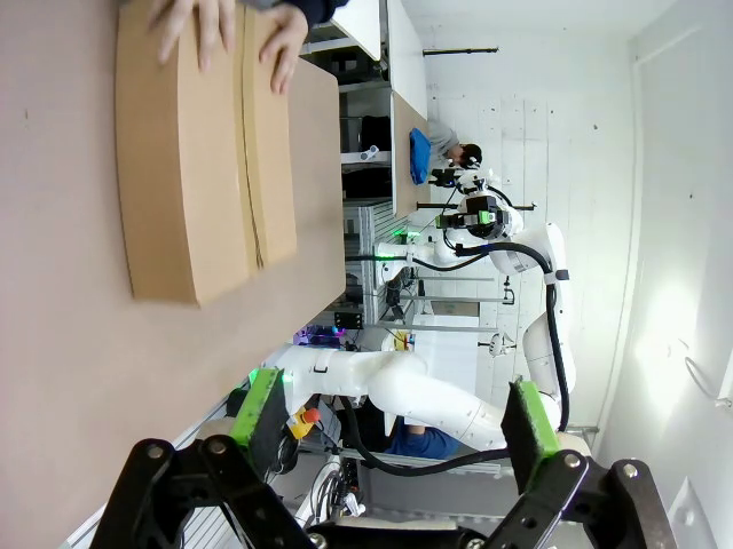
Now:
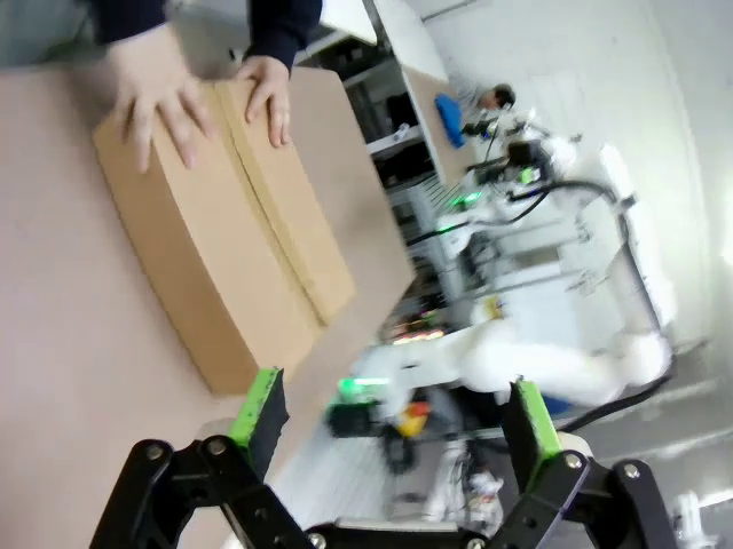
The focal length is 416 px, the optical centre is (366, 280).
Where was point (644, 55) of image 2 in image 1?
[618, 153]
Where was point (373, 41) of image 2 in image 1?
[377, 56]
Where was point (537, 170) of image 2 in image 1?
[490, 226]
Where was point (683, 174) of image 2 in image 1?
[618, 271]
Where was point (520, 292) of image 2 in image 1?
[433, 334]
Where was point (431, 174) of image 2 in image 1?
[385, 200]
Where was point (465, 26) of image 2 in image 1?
[461, 74]
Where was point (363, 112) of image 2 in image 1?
[341, 121]
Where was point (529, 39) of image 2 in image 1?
[516, 105]
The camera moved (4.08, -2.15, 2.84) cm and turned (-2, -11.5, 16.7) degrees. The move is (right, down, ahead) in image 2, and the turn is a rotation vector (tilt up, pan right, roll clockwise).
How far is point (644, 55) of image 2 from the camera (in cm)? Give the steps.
Same point in image 1: (618, 153)
Lens distortion: too large to triangulate
Depth by eye ≈ 226.4 cm
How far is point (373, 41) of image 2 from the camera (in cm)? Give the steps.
Same point in image 1: (377, 56)
Lens distortion: too large to triangulate
Depth by eye ≈ 132.7 cm
